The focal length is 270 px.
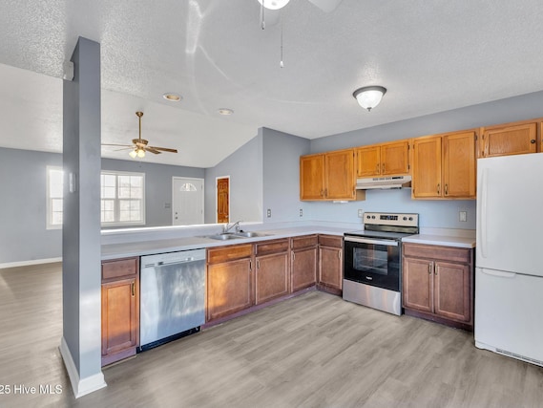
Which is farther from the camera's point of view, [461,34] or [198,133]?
[198,133]

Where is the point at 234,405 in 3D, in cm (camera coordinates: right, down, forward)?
(-24, 132, 181)

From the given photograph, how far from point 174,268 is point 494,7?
3030mm

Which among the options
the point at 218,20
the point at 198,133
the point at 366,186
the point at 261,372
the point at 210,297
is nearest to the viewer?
the point at 218,20

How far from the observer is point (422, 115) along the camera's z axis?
352 cm

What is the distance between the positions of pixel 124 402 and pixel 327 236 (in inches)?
114

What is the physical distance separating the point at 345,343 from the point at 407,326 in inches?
33.3

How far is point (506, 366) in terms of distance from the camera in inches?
85.9

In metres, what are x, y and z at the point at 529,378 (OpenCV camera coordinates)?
(1.96, 1.33, 2.02)

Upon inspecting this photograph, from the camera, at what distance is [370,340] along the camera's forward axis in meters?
2.62

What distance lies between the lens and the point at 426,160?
3248 millimetres

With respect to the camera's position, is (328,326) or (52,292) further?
(52,292)

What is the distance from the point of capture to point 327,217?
4699mm

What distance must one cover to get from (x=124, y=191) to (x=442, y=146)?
7.39 m

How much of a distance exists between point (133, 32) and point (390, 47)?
71.3 inches

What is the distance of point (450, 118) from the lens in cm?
332

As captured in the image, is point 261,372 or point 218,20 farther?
point 261,372

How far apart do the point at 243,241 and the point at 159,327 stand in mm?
1169

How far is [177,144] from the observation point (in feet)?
21.2

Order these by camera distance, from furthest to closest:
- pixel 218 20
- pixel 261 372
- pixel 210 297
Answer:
pixel 210 297
pixel 261 372
pixel 218 20

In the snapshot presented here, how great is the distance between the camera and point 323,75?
8.10ft

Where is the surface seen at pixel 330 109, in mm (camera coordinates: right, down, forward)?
(733, -1160, 3352)

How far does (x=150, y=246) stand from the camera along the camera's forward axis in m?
2.63
